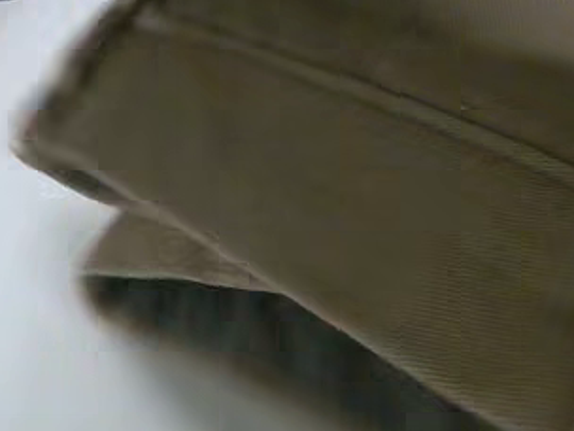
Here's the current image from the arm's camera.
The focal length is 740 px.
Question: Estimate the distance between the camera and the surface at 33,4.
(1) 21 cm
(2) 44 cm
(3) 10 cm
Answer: (2) 44 cm

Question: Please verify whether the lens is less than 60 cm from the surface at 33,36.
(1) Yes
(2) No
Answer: (1) Yes

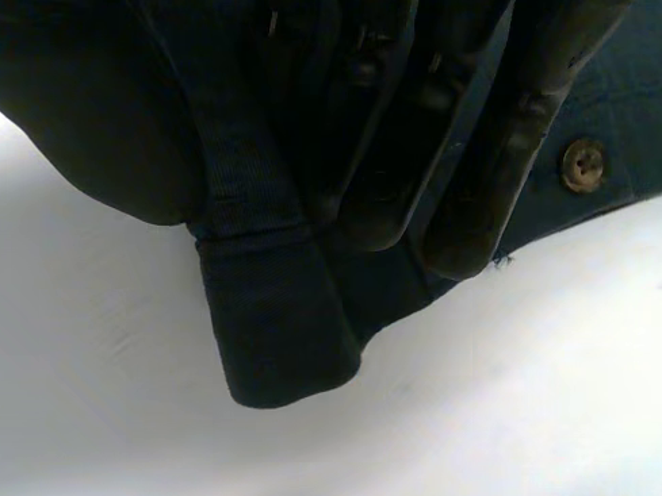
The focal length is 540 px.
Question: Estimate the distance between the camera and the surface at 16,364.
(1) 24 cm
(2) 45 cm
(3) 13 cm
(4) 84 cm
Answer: (3) 13 cm

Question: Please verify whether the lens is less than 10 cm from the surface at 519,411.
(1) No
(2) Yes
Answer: (1) No

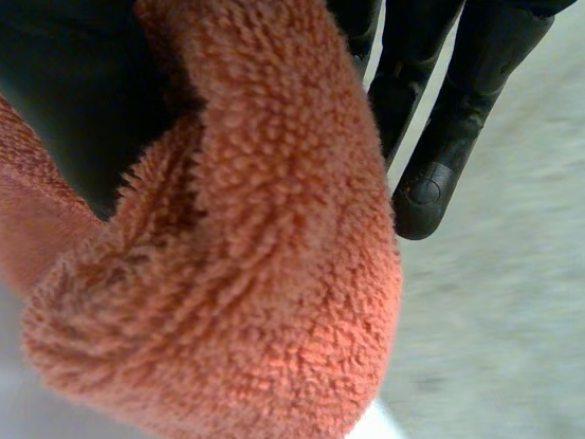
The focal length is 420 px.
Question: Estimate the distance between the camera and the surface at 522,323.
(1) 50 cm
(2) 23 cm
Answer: (1) 50 cm

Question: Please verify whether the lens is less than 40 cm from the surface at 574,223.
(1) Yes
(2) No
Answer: (2) No

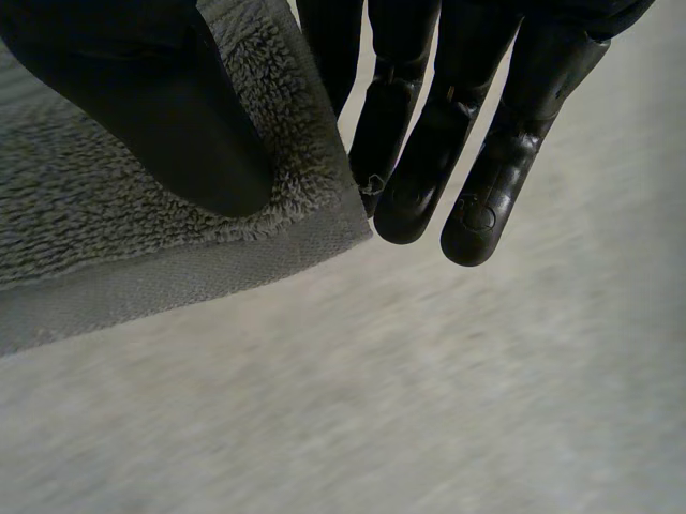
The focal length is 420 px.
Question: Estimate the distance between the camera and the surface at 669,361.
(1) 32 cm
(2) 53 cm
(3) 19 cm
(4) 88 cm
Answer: (4) 88 cm

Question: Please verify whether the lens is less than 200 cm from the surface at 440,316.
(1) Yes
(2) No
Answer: (1) Yes

